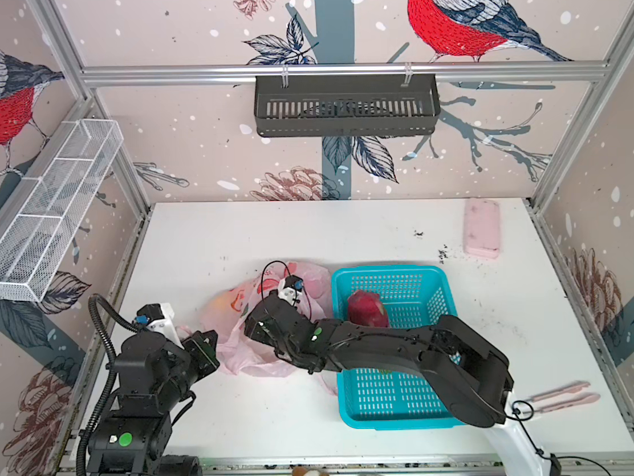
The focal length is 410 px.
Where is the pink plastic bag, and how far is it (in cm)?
(223, 315), 93.2 cm
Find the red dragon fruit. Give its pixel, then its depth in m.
(365, 308), 0.918 m
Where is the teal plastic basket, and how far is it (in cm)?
(372, 397), 87.1 cm
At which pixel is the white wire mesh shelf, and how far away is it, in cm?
(28, 252), 73.3 cm
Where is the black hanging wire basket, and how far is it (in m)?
(285, 105), 0.973 m
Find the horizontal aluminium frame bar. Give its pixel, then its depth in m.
(89, 73), 0.963 m
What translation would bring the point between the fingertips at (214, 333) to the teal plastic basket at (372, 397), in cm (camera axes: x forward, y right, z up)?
11.2, 30.4, -16.1
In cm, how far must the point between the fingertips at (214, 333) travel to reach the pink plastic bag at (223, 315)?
17.4
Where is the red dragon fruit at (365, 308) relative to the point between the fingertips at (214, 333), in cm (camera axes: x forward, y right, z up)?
15.9, 29.3, 1.8
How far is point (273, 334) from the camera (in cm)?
72.0
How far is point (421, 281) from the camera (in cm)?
97.8
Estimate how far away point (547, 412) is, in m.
0.84
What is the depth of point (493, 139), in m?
1.15
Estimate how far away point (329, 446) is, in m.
0.81
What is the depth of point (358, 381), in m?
0.90
